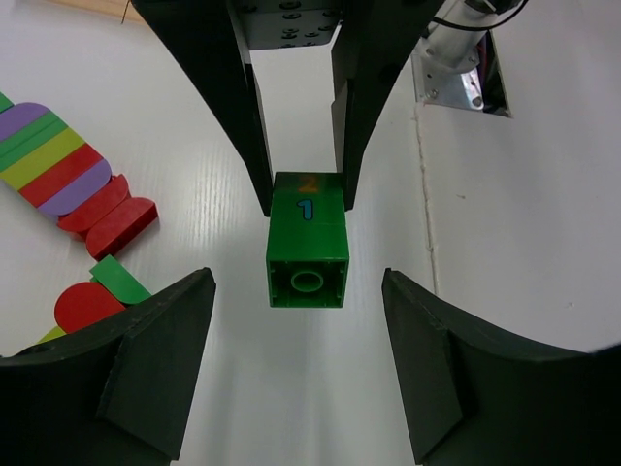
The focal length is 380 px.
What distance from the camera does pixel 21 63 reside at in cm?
36.6

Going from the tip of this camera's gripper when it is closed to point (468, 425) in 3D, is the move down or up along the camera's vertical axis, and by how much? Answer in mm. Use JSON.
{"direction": "down", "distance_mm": 17}

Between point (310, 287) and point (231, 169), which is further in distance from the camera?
point (231, 169)

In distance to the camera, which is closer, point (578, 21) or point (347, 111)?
point (347, 111)

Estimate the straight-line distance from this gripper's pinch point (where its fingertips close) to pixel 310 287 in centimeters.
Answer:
1.0

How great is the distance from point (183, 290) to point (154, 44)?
386 millimetres

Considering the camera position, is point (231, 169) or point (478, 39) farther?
point (478, 39)

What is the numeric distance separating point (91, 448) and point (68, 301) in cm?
24.5

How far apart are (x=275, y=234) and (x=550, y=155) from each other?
45.2 cm

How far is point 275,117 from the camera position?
407 mm

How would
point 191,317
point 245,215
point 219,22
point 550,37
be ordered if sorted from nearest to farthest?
1. point 219,22
2. point 191,317
3. point 245,215
4. point 550,37

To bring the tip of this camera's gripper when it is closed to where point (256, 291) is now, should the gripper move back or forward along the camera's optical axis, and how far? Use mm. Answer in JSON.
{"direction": "forward", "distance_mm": 188}

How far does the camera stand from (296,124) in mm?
409

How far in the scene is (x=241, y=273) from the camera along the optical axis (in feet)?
1.116

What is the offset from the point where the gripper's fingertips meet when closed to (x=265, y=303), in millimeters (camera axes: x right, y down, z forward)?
(-36, 43, 186)

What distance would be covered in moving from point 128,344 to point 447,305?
0.081m

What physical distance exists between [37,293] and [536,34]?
0.691 meters

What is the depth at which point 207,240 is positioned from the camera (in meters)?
0.344

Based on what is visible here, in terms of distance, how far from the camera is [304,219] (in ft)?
0.530

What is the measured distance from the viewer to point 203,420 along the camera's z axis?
0.961ft

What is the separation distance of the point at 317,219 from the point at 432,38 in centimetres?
41.7

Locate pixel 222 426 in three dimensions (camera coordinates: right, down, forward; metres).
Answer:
(-0.071, 0.150, 0.294)

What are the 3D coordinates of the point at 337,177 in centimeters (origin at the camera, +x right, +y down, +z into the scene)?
(1.1, -2.7, 18.5)

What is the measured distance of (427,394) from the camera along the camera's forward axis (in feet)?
0.312

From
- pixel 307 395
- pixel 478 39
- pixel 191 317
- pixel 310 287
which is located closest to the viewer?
pixel 191 317

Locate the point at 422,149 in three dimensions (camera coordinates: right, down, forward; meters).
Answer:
(0.123, -0.095, 0.431)

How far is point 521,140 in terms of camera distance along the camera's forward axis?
469 millimetres
